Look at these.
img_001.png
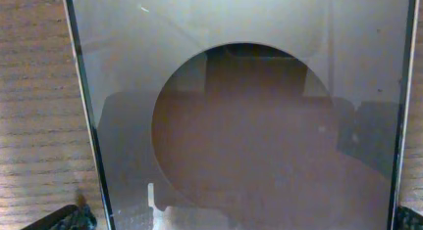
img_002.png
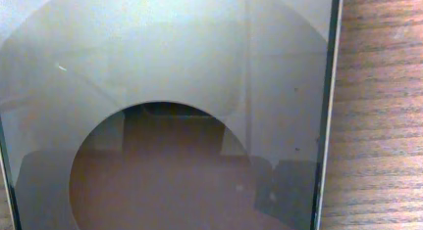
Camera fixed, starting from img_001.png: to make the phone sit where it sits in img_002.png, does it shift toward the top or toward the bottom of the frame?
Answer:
toward the bottom
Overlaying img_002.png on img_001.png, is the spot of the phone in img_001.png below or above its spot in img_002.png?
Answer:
above
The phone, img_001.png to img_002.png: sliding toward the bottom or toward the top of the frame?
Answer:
toward the bottom
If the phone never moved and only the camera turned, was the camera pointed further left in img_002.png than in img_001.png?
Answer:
no
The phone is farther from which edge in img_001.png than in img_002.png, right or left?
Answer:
left
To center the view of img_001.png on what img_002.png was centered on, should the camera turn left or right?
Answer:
right
